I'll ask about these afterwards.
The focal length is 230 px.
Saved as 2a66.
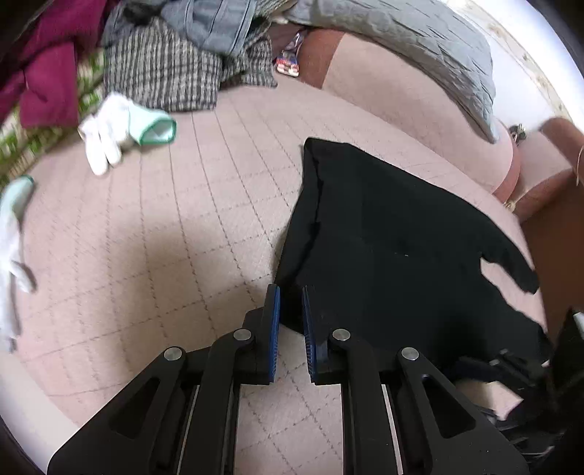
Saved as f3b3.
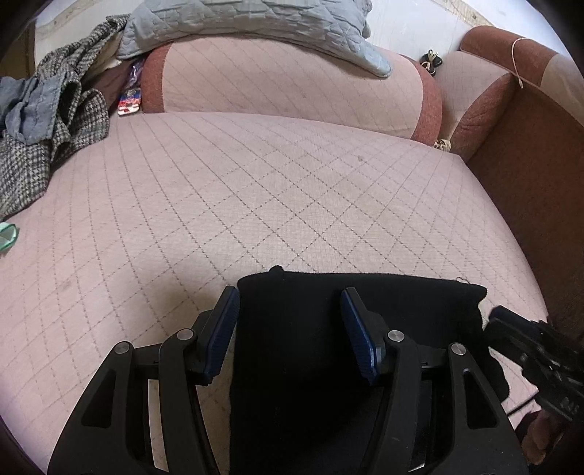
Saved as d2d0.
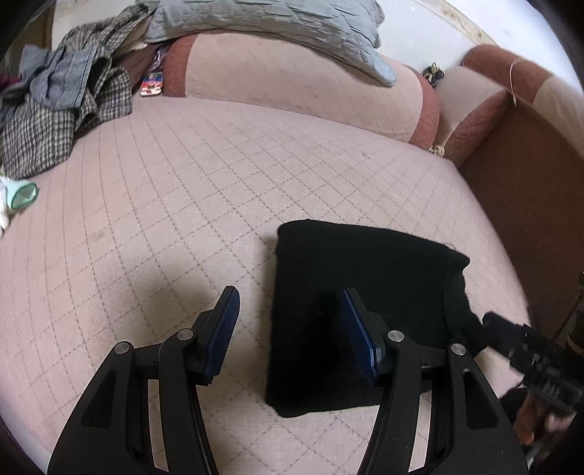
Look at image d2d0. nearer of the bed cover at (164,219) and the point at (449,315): The point at (449,315).
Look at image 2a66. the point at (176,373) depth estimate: 5.5 cm.
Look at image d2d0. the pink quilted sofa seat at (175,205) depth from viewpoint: 22.7 cm.
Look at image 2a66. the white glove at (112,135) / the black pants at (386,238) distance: 30.4 cm.
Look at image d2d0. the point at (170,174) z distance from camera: 25.3 cm.
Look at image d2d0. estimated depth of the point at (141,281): 16.8 cm.
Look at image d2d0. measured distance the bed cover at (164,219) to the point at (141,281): 7.4 cm.
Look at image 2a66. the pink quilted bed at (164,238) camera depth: 16.0 cm.
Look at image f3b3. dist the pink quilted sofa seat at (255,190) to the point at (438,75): 75.3 cm.
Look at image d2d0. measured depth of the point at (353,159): 36.9 cm.
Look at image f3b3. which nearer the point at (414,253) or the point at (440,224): The point at (414,253).
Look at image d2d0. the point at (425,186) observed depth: 38.0 cm.
